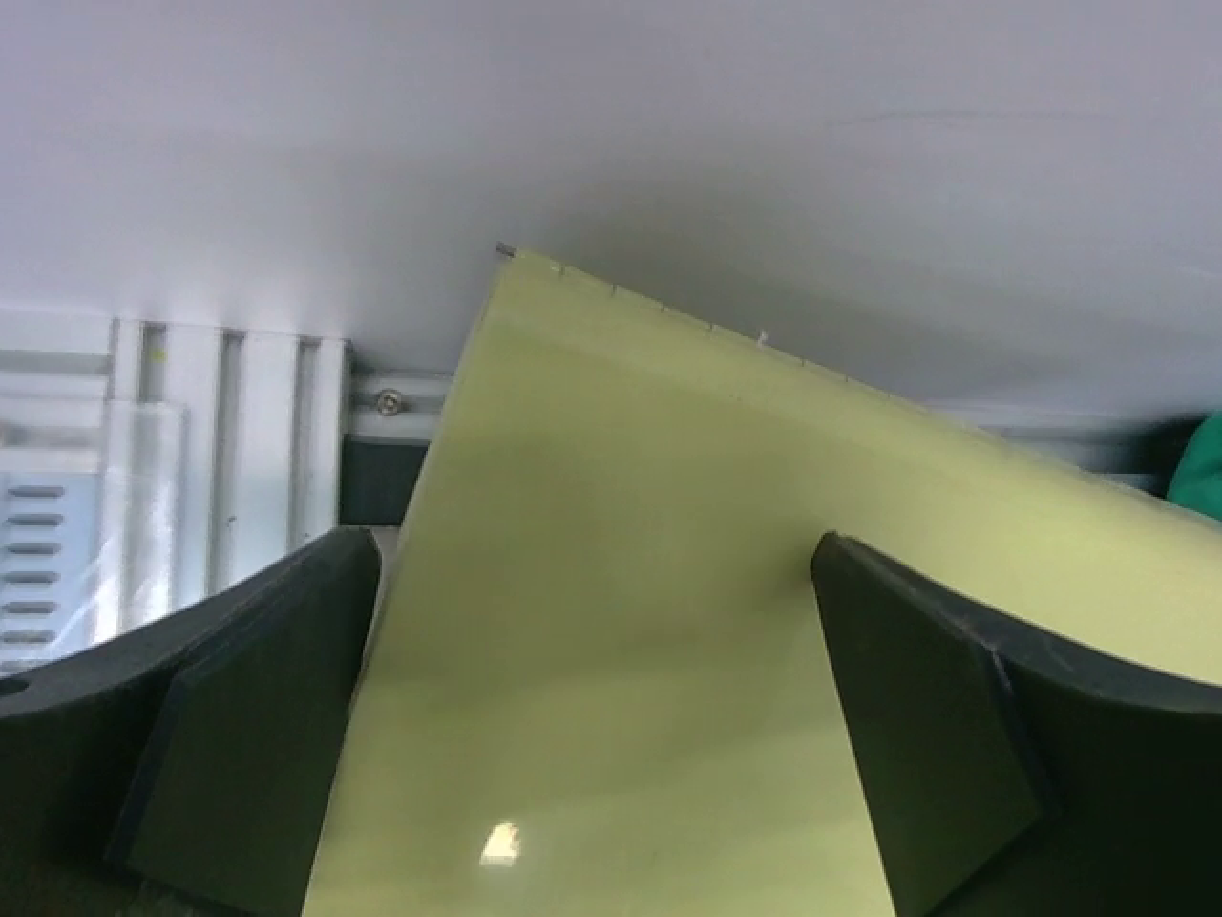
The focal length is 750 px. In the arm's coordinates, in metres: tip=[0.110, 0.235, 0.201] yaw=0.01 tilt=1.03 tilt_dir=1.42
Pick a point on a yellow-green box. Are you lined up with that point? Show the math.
Yellow-green box: pixel (631, 633)
Spot straight below the gripper: (596, 554)
Error right in the picture ≈ 0.006 m
Error up in the picture ≈ -0.015 m
Picture right, in the arm's axes = (cos(yaw), sin(yaw)) = (cos(0.01), sin(0.01)) = (1.000, 0.010)
Picture up, in the arm's axes = (-sin(yaw), cos(yaw)) = (-0.010, 1.000)
Move = error right · picture right + error up · picture up = 0.006 · (1.000, 0.010) + (-0.015) · (-0.010, 1.000) = (0.006, -0.015) m
Target = tip + move = (0.110, 0.235) + (0.006, -0.015) = (0.116, 0.220) m
Length of the move = √(0.006² + (-0.015)²) = 0.016 m
Lined up (within 0.02 m)? 0.016 < 0.02, so yes
